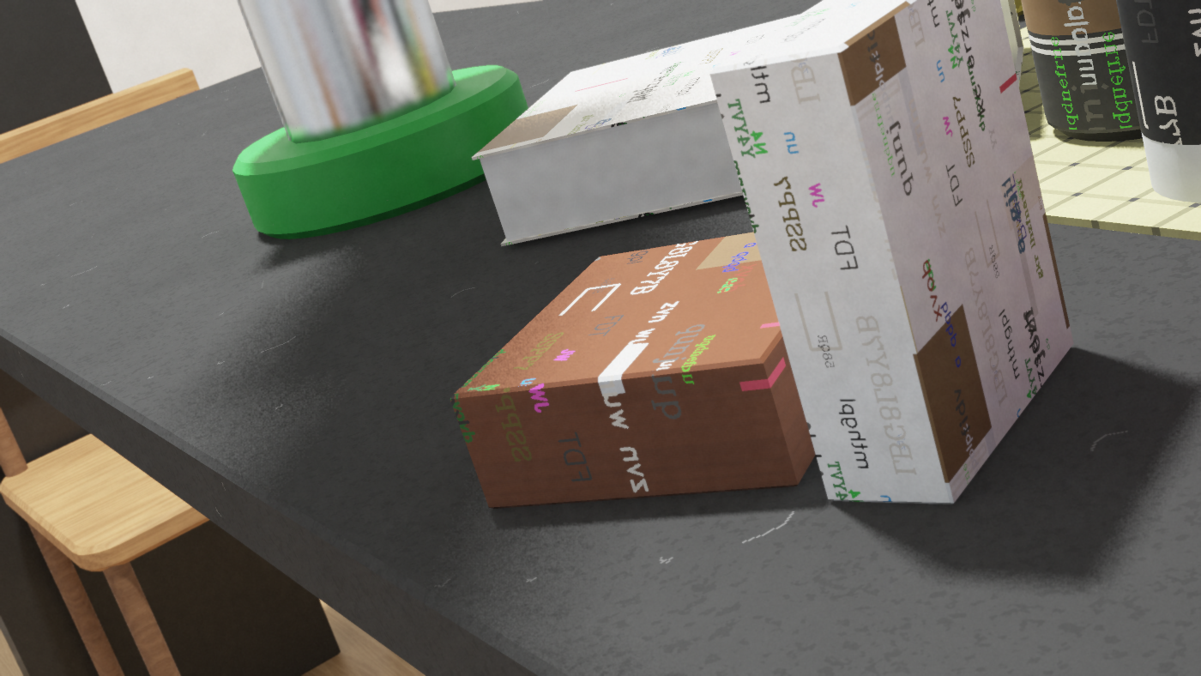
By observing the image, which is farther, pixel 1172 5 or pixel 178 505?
pixel 178 505

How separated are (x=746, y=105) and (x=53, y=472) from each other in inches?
70.22

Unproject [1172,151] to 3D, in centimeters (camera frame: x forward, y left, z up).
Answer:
(38.0, -14.0, 4.6)

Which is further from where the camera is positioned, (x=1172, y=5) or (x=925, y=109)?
(x=1172, y=5)

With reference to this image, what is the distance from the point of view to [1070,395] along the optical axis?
0.309 m

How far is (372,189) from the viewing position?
0.640 metres

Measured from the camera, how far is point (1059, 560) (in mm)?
254

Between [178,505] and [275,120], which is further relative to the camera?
[178,505]

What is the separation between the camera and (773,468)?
1.006 ft

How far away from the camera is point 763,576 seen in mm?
278

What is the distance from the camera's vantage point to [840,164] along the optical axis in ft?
0.863

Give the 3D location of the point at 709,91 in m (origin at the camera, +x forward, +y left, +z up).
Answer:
(0.515, -0.036, 0.082)

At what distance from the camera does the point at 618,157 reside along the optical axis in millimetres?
518

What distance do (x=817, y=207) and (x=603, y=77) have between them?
0.342m

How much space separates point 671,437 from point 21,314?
466mm

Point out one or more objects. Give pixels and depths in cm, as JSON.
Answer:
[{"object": "box", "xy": [642, 385], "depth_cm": 31.1}]

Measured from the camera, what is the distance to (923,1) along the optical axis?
0.278 m

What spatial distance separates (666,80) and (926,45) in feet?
0.929
